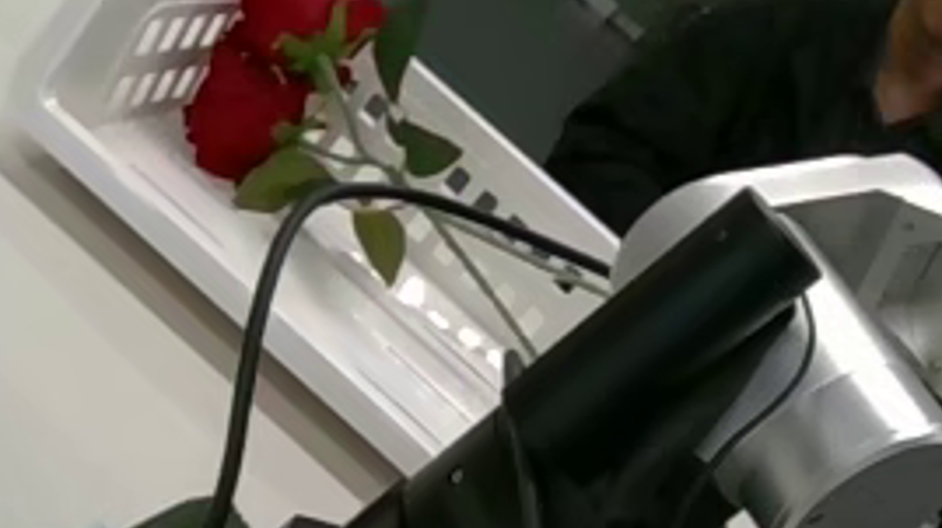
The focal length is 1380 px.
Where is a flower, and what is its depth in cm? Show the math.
Location: (239, 106)
Endpoints: (203, 168), (267, 68)
Size in pixels = √((267 − 203)² + (168 − 68)²) = 119 px
Real size ≈ 7.2 cm
Depth = focal length × real size ÷ size in pixels = 1380 × 7.2 ÷ 119 = 83.5 cm
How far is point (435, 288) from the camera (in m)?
0.935
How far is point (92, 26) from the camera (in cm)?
72.1
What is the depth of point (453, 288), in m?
0.942
